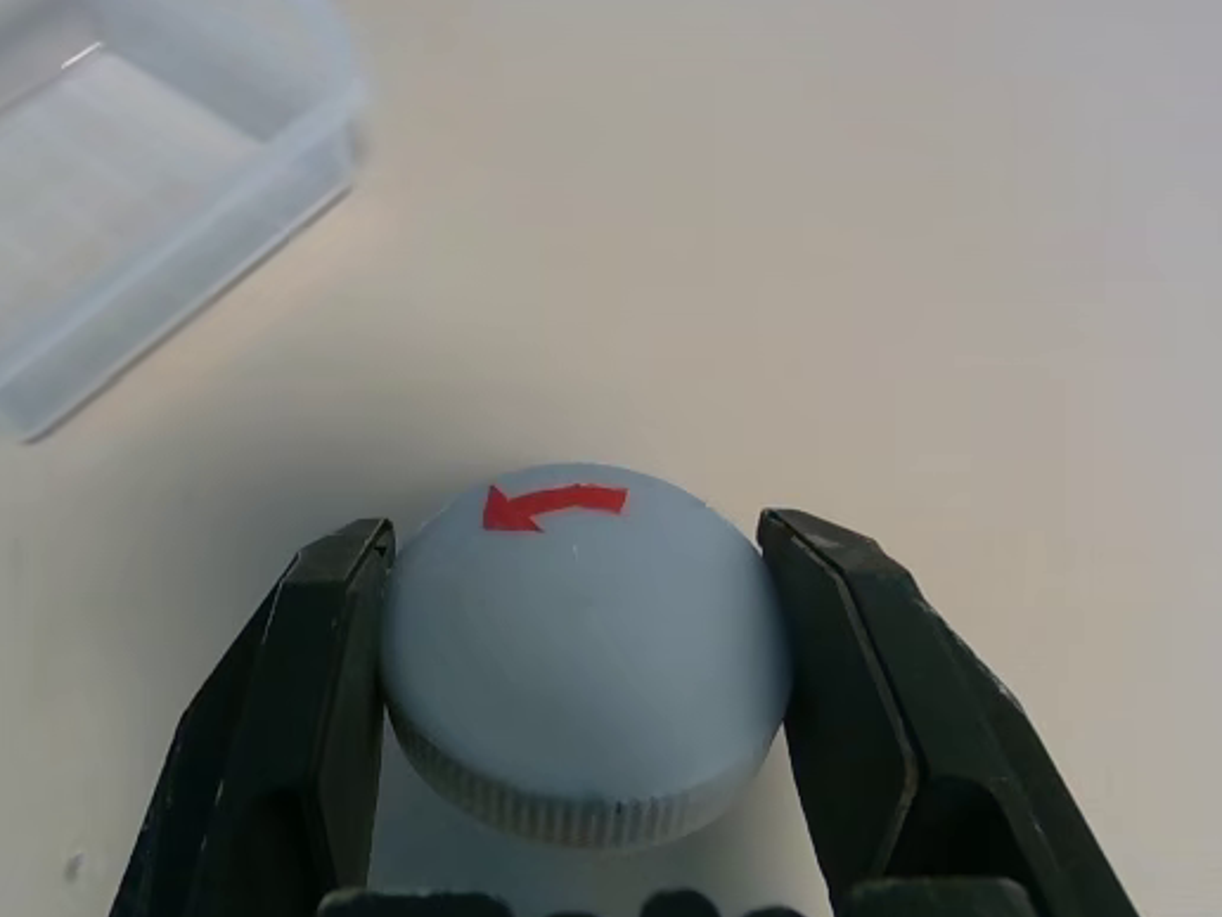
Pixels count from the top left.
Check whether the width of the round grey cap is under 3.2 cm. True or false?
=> false
